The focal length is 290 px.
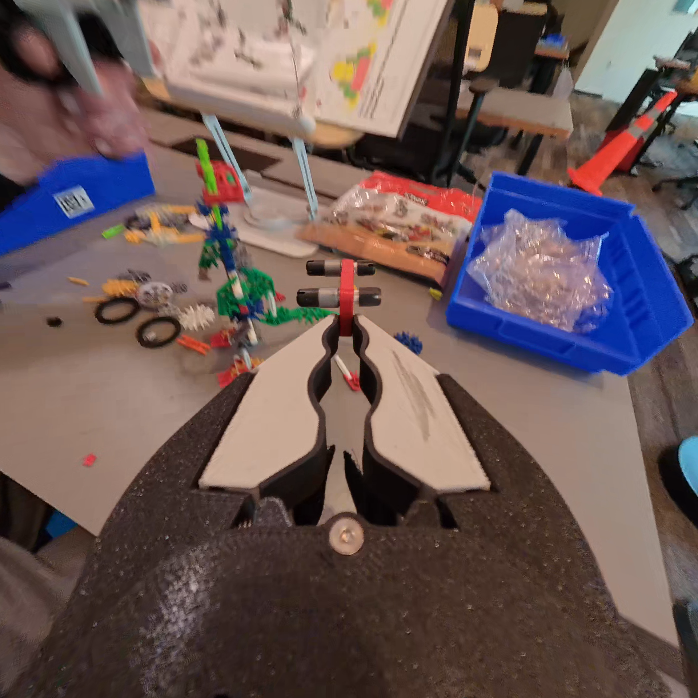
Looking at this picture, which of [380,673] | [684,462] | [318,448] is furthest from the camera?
[684,462]

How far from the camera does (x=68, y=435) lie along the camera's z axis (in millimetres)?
257

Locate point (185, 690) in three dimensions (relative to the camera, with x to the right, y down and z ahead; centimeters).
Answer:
(-2.0, 4.2, 3.6)

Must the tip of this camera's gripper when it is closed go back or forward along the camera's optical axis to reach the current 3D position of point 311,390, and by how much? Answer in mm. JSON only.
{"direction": "back", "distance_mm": 63}

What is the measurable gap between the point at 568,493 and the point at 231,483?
1.039 feet

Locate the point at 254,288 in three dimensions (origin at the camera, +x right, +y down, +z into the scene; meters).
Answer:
(-0.085, -0.054, 0.262)

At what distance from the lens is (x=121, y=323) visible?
340 millimetres

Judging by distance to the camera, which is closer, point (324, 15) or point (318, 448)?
point (318, 448)

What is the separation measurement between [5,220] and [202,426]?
0.536 m

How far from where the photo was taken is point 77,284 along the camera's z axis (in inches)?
14.72

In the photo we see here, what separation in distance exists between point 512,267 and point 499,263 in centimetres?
2.4

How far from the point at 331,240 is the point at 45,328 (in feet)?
1.222

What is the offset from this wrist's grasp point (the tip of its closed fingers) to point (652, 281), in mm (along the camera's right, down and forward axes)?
(347, -62, 183)

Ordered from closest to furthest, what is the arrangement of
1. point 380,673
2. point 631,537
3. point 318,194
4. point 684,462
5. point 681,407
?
point 380,673 < point 631,537 < point 318,194 < point 684,462 < point 681,407

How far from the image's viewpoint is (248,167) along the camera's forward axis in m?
0.643

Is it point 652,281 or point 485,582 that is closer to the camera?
point 485,582

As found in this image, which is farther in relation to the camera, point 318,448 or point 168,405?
point 168,405

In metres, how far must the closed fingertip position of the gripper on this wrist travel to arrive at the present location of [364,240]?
0.355

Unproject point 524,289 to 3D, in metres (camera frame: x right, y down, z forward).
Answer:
(0.221, -0.075, 0.368)

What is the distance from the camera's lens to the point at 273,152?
2.329ft

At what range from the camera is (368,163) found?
59.05 inches

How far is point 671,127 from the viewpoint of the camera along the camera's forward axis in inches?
171.93

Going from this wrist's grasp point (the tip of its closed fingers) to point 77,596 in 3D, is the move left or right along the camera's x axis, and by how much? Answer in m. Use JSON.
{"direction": "left", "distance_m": 0.044}

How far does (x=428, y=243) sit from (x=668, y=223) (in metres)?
3.236

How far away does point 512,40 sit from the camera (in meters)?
1.880

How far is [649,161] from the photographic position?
335.3 centimetres

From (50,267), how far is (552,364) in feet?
2.161
